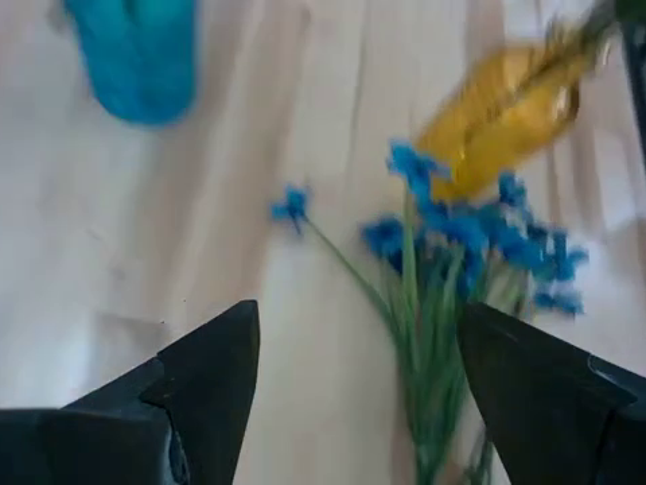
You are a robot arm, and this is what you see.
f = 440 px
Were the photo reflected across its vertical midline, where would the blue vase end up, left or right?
right

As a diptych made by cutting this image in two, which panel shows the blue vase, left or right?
left

